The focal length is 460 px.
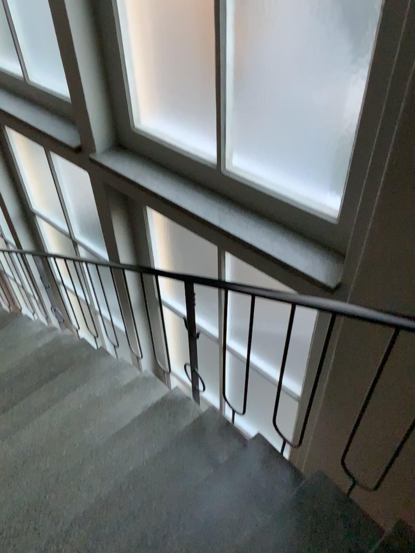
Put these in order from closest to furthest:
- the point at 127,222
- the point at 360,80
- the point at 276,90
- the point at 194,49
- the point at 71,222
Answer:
the point at 360,80, the point at 276,90, the point at 194,49, the point at 127,222, the point at 71,222

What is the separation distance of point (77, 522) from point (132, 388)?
0.98 metres

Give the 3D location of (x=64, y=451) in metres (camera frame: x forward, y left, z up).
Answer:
(2.53, 0.78, -1.00)

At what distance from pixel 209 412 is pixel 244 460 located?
0.48m

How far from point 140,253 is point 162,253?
0.18 meters

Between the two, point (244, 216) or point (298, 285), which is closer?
point (298, 285)

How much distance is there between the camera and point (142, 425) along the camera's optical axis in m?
2.49

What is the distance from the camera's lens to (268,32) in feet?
5.14

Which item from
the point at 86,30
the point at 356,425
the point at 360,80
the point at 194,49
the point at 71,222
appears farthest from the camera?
the point at 71,222

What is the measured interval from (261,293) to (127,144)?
53.2 inches

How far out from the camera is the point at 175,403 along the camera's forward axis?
2605 millimetres

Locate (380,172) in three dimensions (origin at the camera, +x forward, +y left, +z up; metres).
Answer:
(1.34, -0.51, 0.28)

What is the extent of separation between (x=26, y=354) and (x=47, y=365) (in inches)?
18.2

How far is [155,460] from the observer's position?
218cm

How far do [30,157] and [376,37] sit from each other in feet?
9.46

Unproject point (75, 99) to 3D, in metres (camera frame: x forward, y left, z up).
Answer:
(2.30, 0.66, 0.86)

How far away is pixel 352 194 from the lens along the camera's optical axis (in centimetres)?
162

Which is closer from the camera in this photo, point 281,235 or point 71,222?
point 281,235

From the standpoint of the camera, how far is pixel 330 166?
1.67 m

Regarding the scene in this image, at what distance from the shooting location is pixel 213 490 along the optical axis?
189cm

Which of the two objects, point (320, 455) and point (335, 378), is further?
point (320, 455)

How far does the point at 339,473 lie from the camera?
7.18ft

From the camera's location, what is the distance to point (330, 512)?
1652 mm
